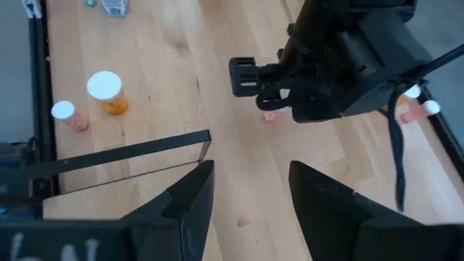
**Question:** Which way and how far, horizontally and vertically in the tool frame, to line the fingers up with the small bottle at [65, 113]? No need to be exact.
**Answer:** Move the gripper 24 centimeters to the left and 3 centimeters down.

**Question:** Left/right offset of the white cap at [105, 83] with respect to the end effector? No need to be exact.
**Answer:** 19 centimeters to the left, approximately.

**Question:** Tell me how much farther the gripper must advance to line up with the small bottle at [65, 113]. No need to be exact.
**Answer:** 21 centimeters along the approach axis.

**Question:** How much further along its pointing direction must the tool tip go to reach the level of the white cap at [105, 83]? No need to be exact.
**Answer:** Estimated 24 centimeters.

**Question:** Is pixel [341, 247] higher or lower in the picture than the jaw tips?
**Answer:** Pixel [341, 247] is lower in the picture.

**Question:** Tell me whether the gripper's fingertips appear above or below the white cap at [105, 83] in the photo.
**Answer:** The gripper's fingertips appear below the white cap at [105, 83] in the photo.

